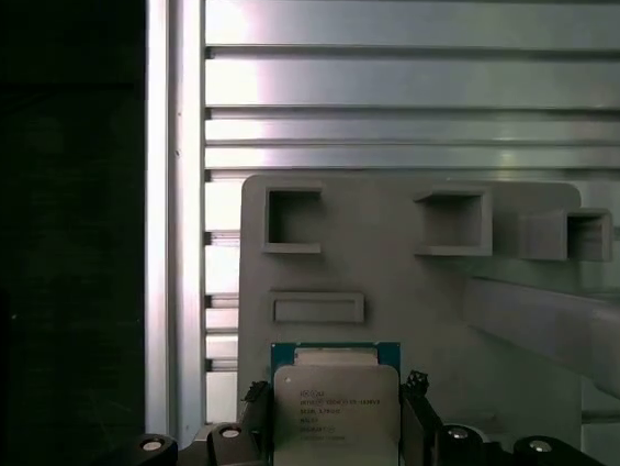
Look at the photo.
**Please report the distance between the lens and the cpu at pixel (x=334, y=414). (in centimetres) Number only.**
14.6

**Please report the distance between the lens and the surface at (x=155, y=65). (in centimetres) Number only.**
27.5

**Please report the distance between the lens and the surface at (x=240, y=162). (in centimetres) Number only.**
27.8

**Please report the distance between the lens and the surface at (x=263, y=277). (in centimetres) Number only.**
27.0

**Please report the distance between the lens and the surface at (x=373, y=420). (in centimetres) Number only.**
14.7

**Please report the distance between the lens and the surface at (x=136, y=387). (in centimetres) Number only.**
108.7

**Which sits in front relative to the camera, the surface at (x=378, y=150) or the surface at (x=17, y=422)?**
surface at (x=378, y=150)

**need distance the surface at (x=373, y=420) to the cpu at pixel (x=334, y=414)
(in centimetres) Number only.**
1.3

